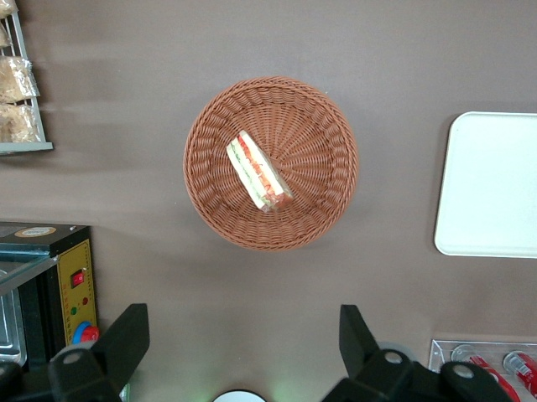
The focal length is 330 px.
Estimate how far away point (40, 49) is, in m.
0.567
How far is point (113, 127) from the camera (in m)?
0.592
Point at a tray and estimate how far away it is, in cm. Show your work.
Pixel: (487, 211)
Endpoints: (485, 255), (490, 112)
Size in pixels = sqrt((490 - 485)^2 + (255 - 112)^2) = 143 px
Physical size ≈ 26.7 cm
Distance = focal length * physical size / size in pixels = 330 * 26.7 / 143 = 61.6 cm
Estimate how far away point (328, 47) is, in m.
0.554
